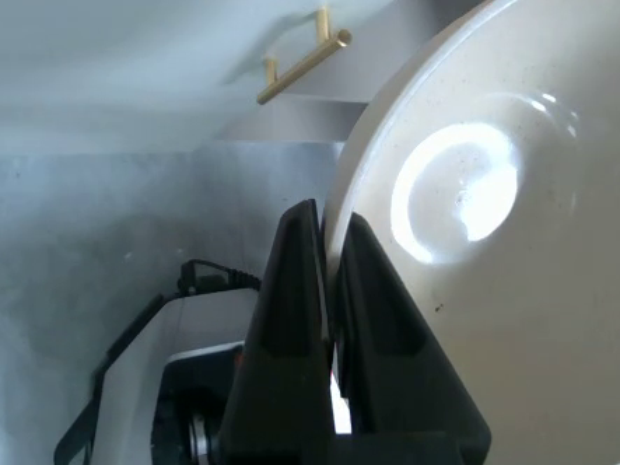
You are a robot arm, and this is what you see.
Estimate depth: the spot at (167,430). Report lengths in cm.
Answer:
71.9 cm
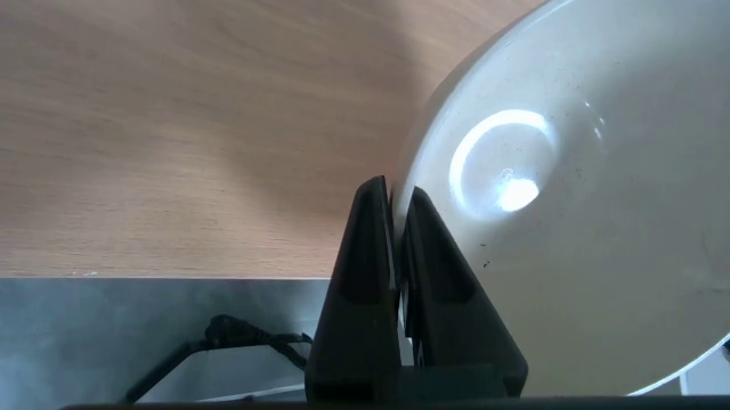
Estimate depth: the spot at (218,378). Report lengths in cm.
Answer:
65.3 cm
